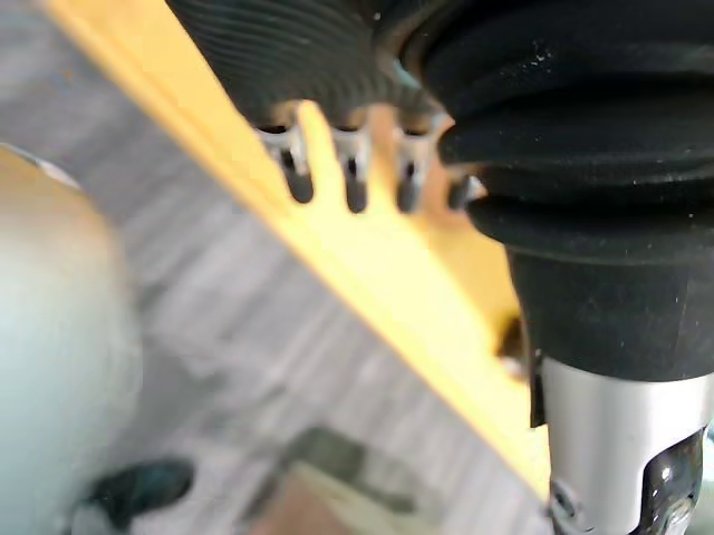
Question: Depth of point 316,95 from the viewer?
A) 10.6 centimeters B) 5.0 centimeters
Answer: A)

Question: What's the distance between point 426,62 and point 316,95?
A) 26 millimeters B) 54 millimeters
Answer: B)

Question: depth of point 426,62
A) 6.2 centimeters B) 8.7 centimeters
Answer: A)

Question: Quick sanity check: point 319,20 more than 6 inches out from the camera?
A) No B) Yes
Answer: A)

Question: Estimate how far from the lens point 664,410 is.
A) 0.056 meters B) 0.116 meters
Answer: A)

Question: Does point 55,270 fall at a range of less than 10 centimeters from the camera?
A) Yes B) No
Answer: B)

